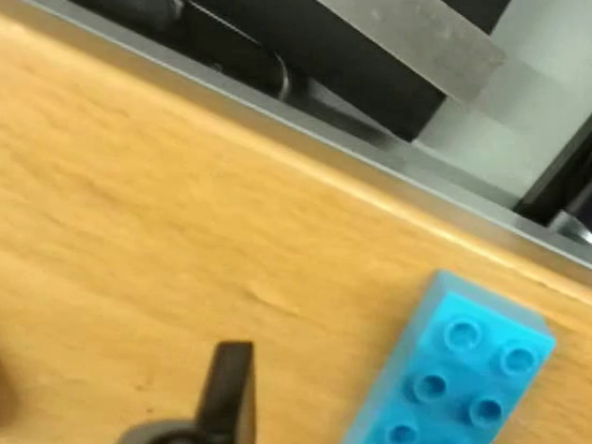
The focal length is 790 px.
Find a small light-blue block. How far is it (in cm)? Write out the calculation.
Position in the image: (446, 402)
Edge pixels: (381, 369), (498, 434)
Span in the image = sqrt((498 - 381)^2 + (434 - 369)^2) = 134 px
True span ≈ 3.8 cm
Distance from the camera = focal length * true span / span in the image = 790 * 3.8 / 134 = 22.4 cm
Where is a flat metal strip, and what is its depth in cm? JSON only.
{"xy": [396, 13], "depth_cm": 31.0}
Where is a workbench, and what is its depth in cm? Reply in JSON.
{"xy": [101, 237], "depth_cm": 22.7}
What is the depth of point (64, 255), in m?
0.230
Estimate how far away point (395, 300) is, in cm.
23.2
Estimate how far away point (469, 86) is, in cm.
31.6
